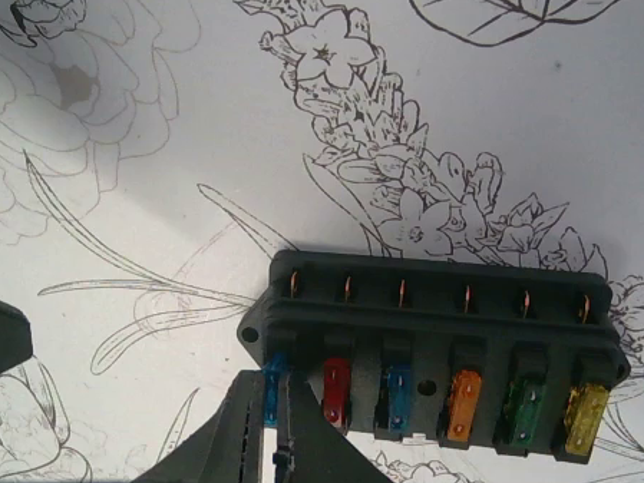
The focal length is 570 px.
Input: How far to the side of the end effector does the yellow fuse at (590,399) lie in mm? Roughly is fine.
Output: Right: 85 mm.
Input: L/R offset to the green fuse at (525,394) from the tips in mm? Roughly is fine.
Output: Right: 68 mm.
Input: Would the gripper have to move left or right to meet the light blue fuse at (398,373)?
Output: Right.
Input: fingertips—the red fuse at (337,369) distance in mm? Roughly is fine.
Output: About 22 mm.
